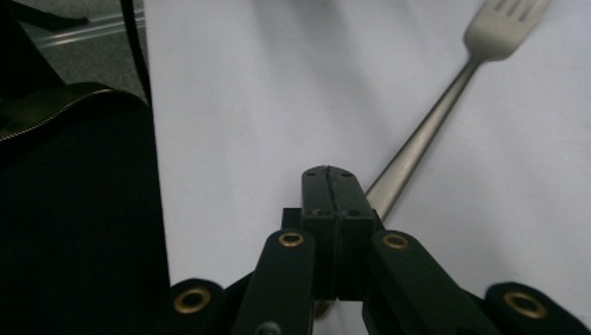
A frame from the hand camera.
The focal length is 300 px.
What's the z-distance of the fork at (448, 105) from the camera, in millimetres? about 128 millimetres
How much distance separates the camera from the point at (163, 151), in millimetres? about 125 millimetres
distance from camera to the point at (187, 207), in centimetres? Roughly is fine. about 12 centimetres
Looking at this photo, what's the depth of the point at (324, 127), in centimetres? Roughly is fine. about 13 centimetres
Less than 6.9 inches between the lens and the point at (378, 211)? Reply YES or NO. YES
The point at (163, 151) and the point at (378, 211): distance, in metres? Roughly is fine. about 0.09 metres
